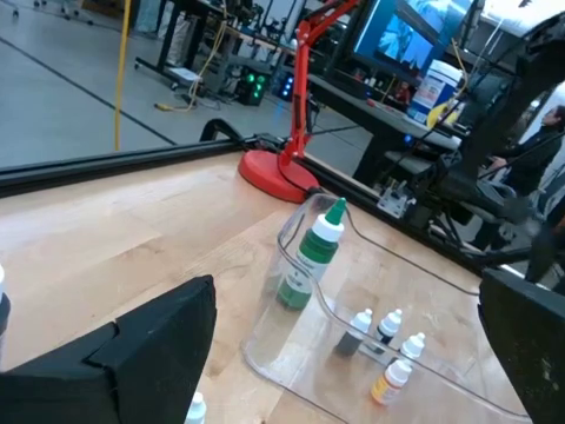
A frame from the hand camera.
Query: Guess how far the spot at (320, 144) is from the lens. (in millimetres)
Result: 3714 mm.
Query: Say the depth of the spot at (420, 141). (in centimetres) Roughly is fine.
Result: 92 cm.
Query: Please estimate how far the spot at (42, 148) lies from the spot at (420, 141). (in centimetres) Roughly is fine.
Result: 198 cm.
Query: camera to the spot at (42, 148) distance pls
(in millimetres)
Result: 2076 mm.
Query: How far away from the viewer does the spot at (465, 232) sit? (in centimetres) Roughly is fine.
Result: 75 cm.
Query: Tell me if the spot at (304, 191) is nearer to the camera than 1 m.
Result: Yes.
